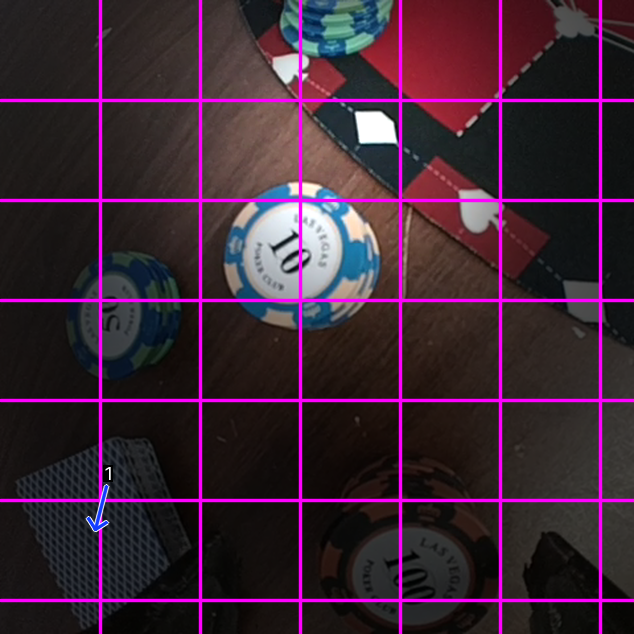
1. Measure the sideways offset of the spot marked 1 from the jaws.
9.8 cm to the left.
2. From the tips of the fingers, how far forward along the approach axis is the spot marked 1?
Close to 1.8 cm.
